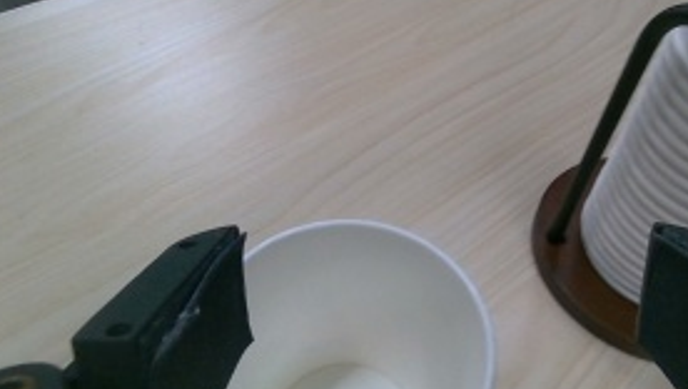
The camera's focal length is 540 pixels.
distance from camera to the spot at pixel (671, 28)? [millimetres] 146 mm
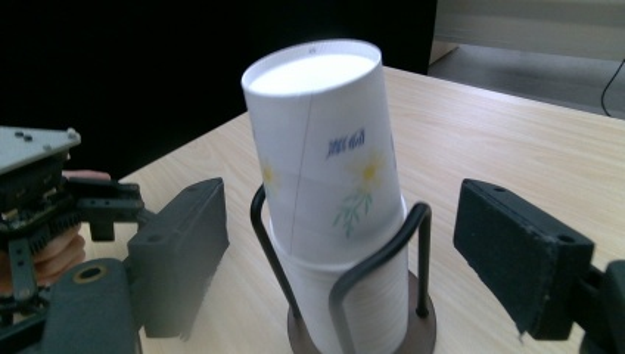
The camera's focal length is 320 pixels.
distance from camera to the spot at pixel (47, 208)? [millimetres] 237 mm
